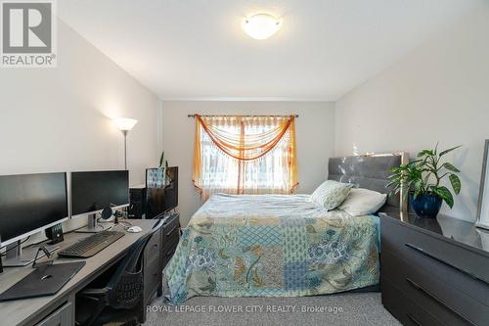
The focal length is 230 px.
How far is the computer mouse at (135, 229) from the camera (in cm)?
197.6
